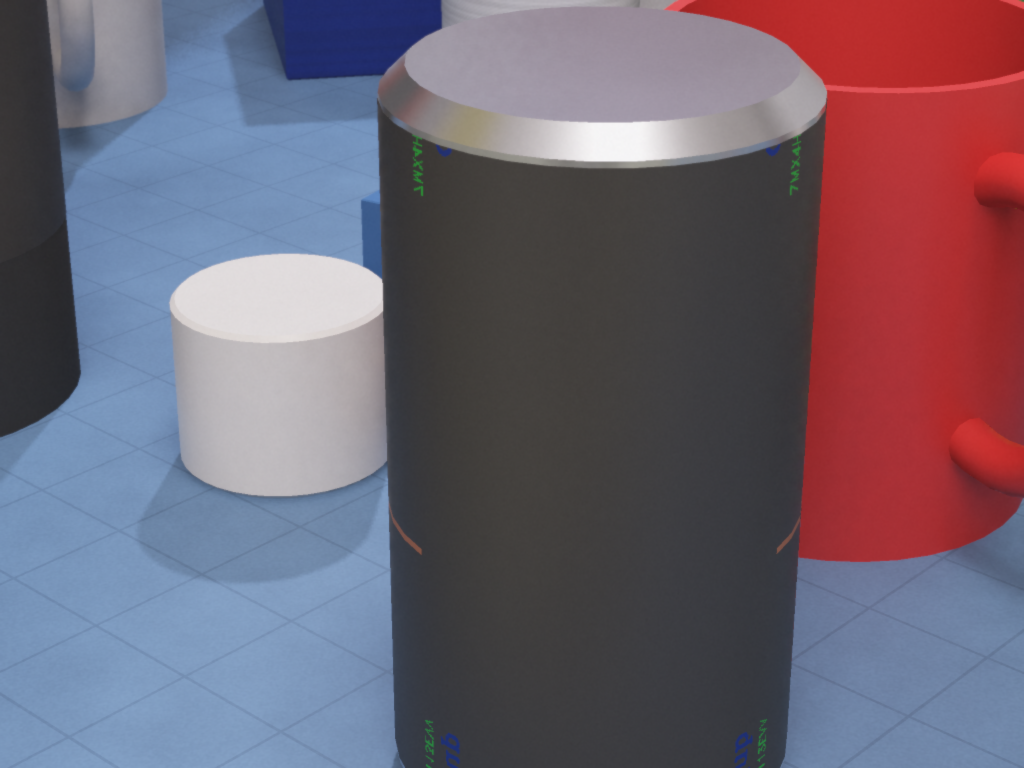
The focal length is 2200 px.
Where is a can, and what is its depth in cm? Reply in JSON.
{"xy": [596, 386], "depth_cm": 30.8}
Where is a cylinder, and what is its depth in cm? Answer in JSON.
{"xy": [280, 375], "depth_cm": 44.3}
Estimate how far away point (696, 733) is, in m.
0.337
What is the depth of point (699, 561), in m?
0.324
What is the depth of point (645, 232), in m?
0.299
